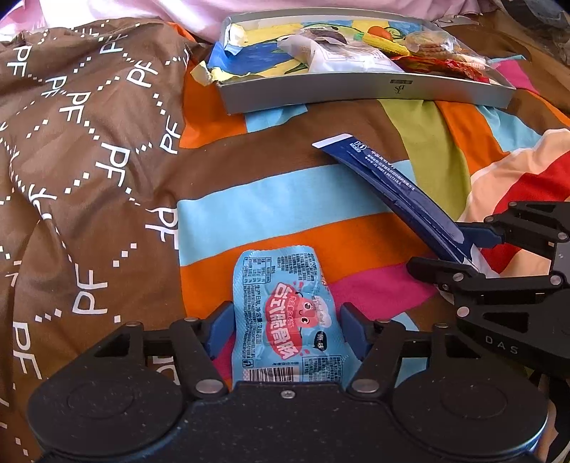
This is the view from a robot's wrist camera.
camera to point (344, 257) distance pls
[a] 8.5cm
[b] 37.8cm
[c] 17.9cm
c
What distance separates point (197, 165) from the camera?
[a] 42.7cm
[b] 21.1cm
b
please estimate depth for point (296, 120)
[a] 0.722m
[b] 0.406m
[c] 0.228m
c
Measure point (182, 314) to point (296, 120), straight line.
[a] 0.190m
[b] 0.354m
a
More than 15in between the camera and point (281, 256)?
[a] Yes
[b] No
b
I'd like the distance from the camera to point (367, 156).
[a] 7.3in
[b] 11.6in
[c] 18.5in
a
